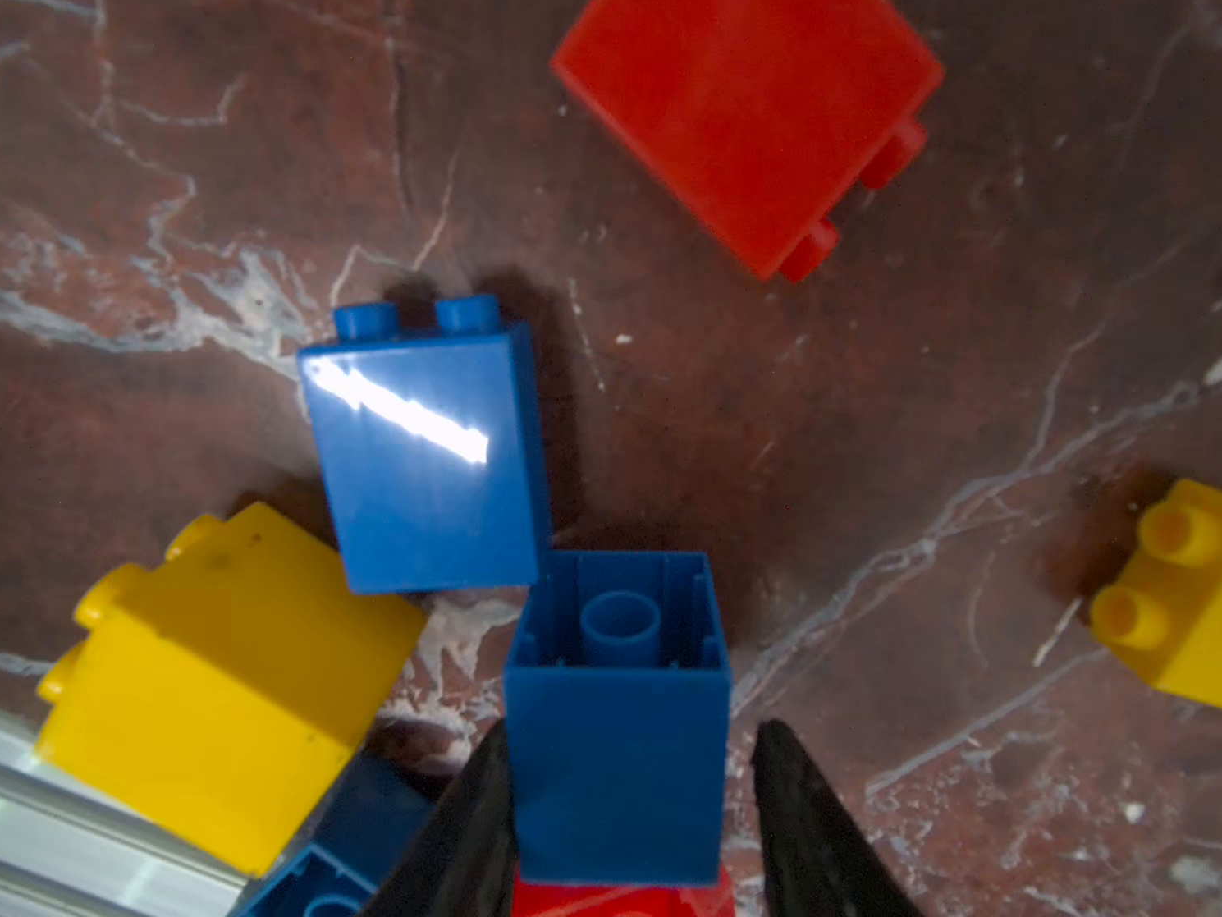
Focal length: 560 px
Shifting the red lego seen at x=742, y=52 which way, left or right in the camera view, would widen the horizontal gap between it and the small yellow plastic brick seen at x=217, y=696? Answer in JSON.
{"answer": "right"}
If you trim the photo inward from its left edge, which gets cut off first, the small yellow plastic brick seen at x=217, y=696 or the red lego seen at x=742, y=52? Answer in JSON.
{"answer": "the small yellow plastic brick"}
